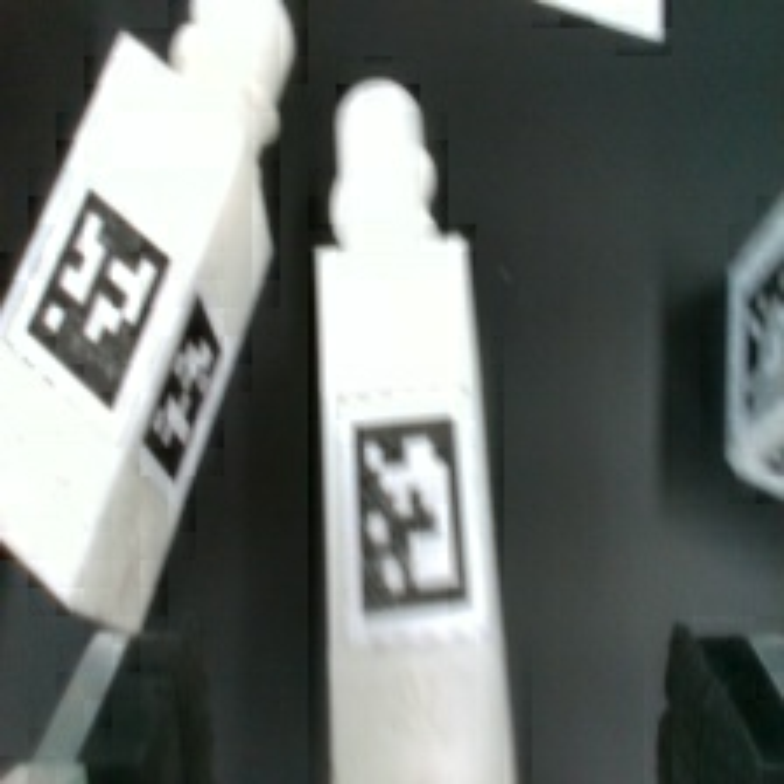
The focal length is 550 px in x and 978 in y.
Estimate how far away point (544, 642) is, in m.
0.127
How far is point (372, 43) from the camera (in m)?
0.156
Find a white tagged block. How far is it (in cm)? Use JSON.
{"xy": [418, 659], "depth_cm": 9.5}
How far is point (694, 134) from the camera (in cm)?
15.7
